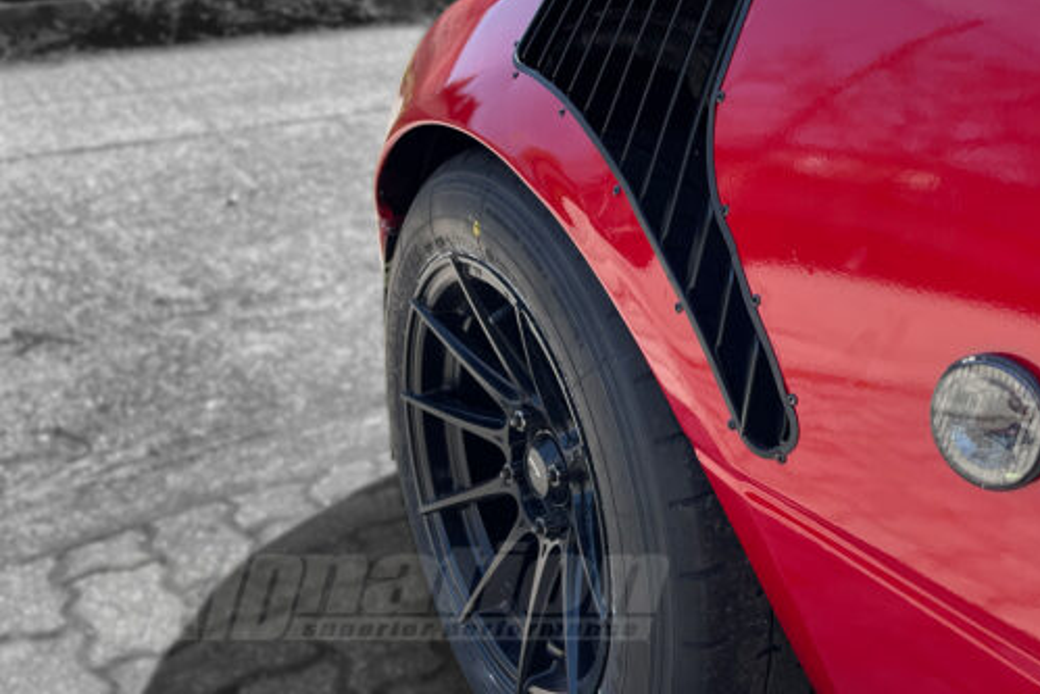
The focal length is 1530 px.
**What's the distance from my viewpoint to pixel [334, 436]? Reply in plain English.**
From where the picture was taken, pixel [334, 436] is about 183.1 centimetres away.

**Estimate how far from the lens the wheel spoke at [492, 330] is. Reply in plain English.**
The depth of the wheel spoke at [492, 330] is 122.9 centimetres.

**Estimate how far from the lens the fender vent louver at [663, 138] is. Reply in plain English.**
The fender vent louver at [663, 138] sits 104.9 centimetres from the camera.

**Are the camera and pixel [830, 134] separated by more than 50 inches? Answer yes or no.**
no

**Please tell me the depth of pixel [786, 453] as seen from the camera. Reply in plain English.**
The z-distance from the camera to pixel [786, 453] is 98.1 centimetres.

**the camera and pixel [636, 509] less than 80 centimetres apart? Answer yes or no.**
no

